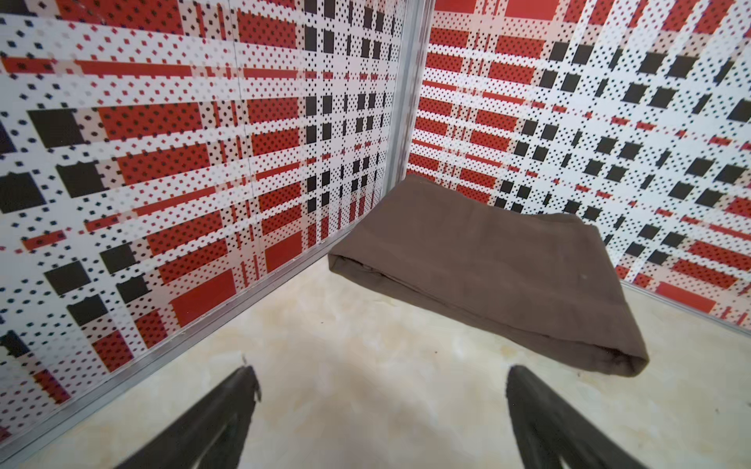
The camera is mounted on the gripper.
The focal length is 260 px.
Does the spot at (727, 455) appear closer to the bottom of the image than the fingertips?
Yes
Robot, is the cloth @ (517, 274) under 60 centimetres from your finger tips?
Yes
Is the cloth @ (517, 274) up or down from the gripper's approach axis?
Down
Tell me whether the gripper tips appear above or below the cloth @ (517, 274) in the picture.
Below
